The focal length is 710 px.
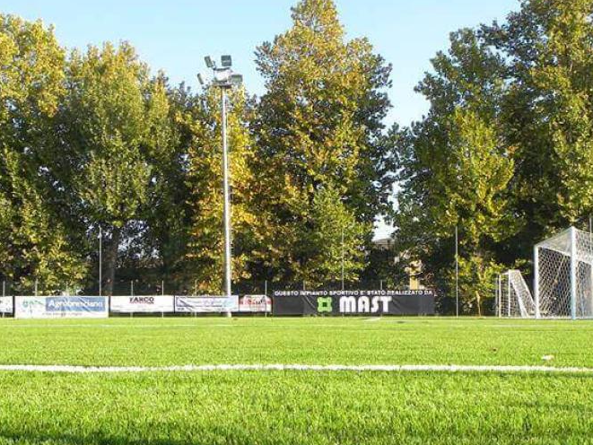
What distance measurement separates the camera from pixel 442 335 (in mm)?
11062

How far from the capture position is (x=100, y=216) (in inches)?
1457

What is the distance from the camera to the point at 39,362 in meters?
6.30

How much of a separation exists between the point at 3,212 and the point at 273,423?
3604 cm

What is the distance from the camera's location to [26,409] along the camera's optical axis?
11.4 ft

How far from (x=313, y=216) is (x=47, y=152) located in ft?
47.3

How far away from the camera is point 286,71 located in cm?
3739

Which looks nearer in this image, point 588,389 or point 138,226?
point 588,389

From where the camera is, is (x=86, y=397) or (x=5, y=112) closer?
(x=86, y=397)

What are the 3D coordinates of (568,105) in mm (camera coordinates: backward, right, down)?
(-33160, 12899, -5558)

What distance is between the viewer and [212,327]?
53.2 ft

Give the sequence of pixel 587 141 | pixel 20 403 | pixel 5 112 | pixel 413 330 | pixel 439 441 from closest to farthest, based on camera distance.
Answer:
1. pixel 439 441
2. pixel 20 403
3. pixel 413 330
4. pixel 587 141
5. pixel 5 112

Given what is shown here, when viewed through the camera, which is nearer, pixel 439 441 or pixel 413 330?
pixel 439 441

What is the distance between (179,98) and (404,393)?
3855cm

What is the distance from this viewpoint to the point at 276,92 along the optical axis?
37.8m

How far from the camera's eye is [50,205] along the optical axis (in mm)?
37782

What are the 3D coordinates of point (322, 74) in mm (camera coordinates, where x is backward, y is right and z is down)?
(-37040, 1381, -7561)

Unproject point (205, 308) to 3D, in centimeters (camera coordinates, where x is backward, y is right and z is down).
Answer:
(-3439, -434, 415)

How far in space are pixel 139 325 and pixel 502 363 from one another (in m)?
14.4

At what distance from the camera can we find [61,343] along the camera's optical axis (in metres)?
9.62

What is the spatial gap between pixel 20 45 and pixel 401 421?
136 ft

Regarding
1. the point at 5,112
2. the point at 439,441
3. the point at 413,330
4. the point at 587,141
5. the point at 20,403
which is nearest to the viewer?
the point at 439,441

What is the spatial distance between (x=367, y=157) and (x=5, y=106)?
19180mm
